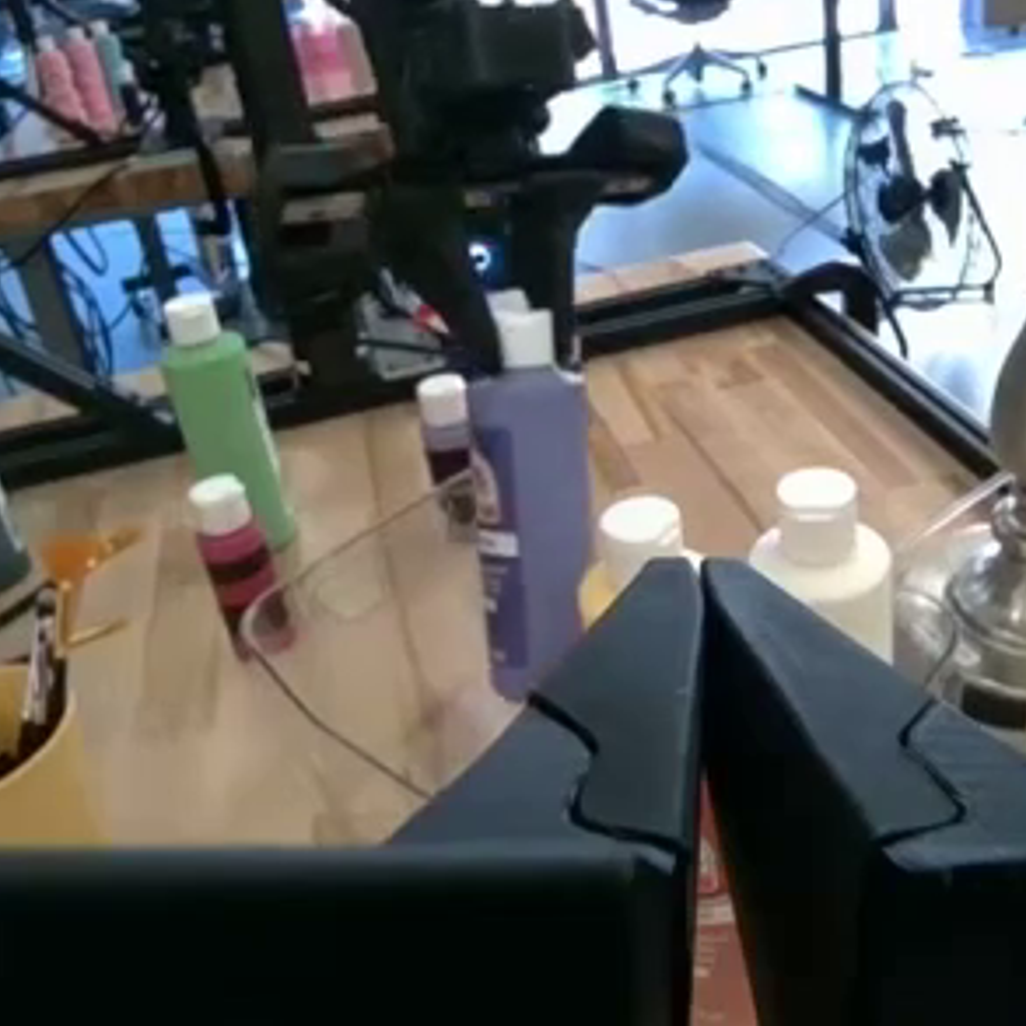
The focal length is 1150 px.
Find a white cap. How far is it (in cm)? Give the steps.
Pixel: (814, 488)
Edge pixels: (817, 470), (817, 565)
Apparent size = 565 - 470 = 95 px
Physical size ≈ 3.2 cm
Distance from the camera = focal length × physical size / apparent size = 1150 × 3.2 / 95 = 38.7 cm
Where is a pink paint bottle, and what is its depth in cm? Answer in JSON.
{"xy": [232, 541], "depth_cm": 58.6}
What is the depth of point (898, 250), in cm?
257.2
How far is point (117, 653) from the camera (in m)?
0.634
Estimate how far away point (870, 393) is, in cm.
79.3
